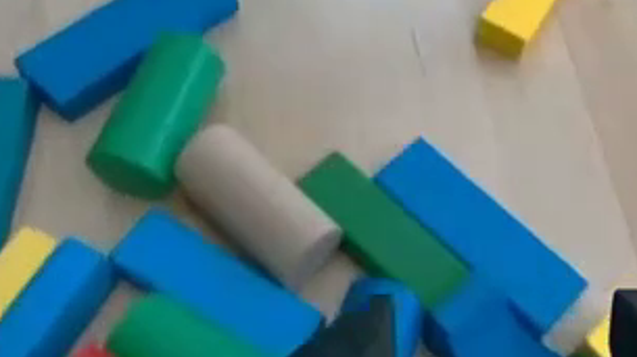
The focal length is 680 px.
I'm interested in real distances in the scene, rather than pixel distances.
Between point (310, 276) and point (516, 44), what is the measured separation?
14.8 cm

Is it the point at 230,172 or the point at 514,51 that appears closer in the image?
the point at 230,172

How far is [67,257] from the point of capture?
24.1cm

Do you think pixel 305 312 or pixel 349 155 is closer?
pixel 305 312

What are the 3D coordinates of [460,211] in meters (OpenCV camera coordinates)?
(0.056, 0.013, 0.260)

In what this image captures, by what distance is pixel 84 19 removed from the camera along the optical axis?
30.6 cm

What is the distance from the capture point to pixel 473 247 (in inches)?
9.91

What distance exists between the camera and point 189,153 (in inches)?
10.23

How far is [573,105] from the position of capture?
1.002 ft

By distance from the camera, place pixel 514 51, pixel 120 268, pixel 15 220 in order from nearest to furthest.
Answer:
pixel 120 268
pixel 15 220
pixel 514 51

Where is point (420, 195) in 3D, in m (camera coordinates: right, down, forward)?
(0.041, 0.007, 0.264)

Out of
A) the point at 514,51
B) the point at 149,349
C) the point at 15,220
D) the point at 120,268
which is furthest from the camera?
the point at 514,51

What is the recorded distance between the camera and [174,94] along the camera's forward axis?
27.3 centimetres

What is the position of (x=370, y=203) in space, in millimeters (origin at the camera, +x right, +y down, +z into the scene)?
(21, 10, 261)

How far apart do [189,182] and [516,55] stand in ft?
0.530

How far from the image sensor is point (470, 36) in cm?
32.5

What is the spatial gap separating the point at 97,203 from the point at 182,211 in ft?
0.106

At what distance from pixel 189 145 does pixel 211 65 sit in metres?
0.040

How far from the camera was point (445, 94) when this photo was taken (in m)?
0.307

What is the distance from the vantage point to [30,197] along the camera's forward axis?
0.278 m

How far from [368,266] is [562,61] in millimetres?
148

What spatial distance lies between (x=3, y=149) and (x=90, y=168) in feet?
0.109

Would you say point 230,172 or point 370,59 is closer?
point 230,172
